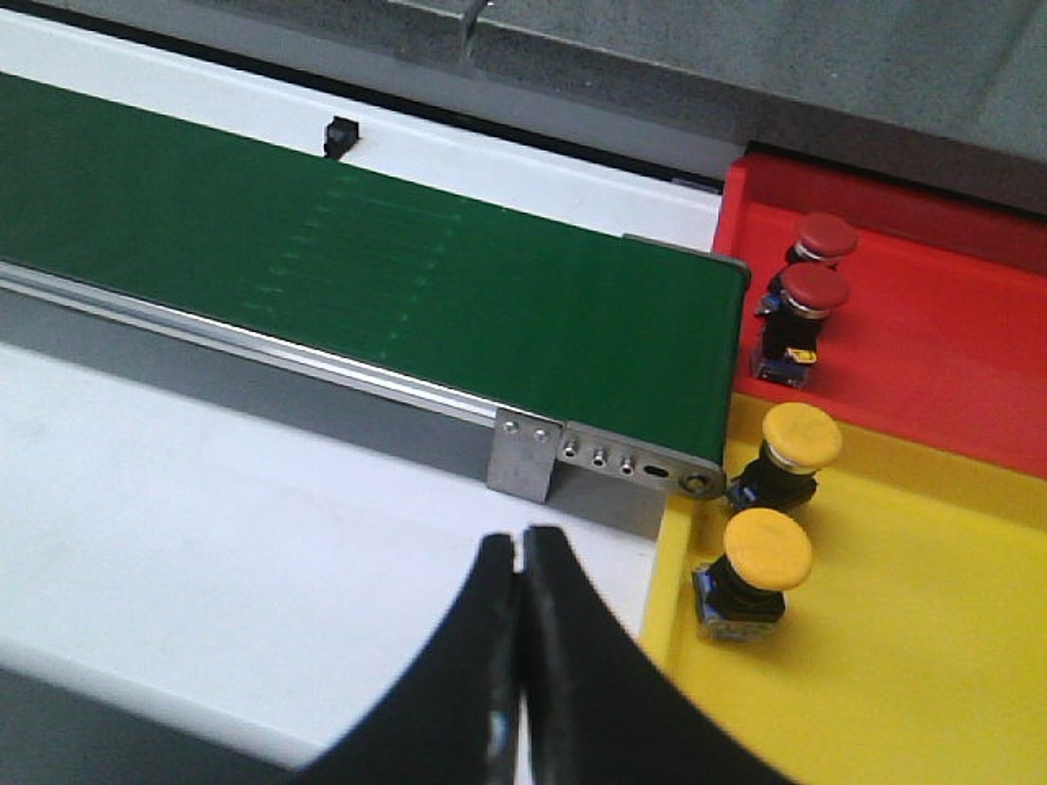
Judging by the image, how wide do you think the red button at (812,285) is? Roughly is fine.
4 cm or so.
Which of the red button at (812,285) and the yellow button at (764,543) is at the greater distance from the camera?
The red button is further away.
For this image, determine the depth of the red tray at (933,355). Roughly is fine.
About 54 cm.
